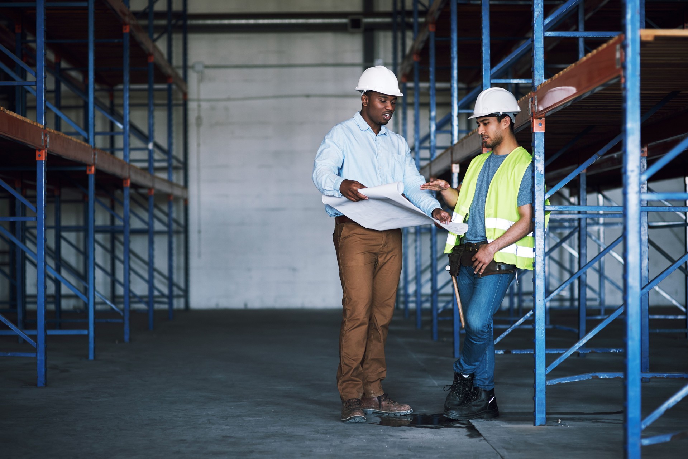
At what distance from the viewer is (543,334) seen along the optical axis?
4000 mm

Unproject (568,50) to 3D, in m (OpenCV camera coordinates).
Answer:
(3.07, -2.45, 8.94)

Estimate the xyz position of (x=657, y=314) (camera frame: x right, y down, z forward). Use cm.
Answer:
(584, 159, 1219)

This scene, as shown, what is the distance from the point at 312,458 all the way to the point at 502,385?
2.58 metres

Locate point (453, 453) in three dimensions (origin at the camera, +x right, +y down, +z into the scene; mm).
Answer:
(573, 1174, 3420)

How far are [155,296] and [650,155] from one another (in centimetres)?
1003

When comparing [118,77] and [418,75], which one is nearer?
[418,75]

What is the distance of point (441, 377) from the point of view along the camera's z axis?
19.2ft

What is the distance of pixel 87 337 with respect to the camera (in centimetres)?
939

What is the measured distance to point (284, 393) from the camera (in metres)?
5.21

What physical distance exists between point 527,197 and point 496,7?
451cm

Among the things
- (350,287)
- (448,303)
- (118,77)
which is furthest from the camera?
(118,77)

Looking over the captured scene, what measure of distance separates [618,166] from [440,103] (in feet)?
22.4

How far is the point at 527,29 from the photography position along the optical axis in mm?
8766

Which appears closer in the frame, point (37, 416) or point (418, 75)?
point (37, 416)

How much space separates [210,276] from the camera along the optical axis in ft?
45.7

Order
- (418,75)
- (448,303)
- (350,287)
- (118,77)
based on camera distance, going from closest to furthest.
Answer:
(350,287) → (448,303) → (418,75) → (118,77)

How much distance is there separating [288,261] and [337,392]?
8.76 metres

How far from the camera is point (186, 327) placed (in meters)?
10.6

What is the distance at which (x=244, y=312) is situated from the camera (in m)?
13.3

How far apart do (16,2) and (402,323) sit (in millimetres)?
7290

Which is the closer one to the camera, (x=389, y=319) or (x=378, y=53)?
(x=389, y=319)

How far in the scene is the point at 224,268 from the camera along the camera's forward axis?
13.9m
